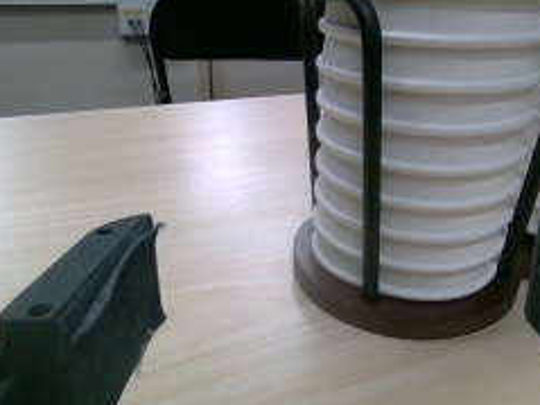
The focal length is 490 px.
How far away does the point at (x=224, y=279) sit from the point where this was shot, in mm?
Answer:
It's 235 millimetres away.
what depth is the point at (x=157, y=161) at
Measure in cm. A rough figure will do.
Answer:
Close to 37 centimetres.
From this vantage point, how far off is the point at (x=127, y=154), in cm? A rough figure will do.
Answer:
Its depth is about 39 centimetres.
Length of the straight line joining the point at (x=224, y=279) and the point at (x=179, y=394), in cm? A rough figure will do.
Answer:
Just about 7 centimetres.
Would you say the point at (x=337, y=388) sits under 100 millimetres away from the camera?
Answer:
No
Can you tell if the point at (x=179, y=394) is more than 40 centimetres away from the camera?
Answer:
No
